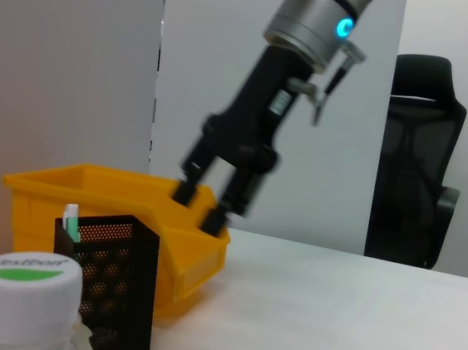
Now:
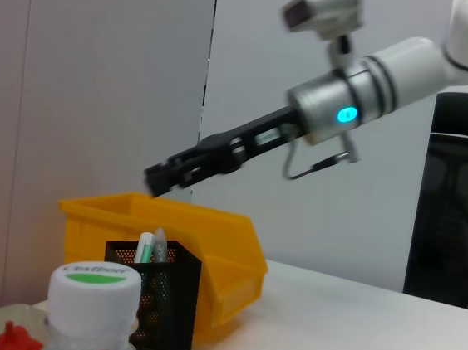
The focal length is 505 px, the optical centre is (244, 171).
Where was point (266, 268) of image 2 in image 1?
[228, 238]
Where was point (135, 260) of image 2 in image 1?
[89, 237]
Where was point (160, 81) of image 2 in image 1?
[110, 45]
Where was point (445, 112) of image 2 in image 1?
[404, 75]
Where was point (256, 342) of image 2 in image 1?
[220, 314]
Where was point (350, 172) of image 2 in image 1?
[311, 137]
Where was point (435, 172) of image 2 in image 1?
[392, 135]
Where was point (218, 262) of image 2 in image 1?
[179, 234]
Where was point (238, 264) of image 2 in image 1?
[200, 236]
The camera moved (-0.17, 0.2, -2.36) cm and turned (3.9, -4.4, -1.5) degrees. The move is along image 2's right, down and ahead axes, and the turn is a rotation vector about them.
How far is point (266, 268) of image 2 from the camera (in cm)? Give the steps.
Match in image 1: (228, 238)
Lens distortion: small
Corrected for the turn = (228, 238) rotated by (-3.9, 4.4, 1.5) degrees = (265, 273)
Parallax in y = 273 - 268 = 5 px, too small to triangulate
Depth by eye ≈ 62.4 cm
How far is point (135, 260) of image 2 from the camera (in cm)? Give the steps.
Match in image 1: (89, 237)
Lens distortion: small
Corrected for the turn = (89, 237) rotated by (-3.9, 4.4, 1.5) degrees = (127, 267)
Parallax in x = 127 - 135 = -8 px, too small to triangulate
Depth by eye ≈ 47.4 cm
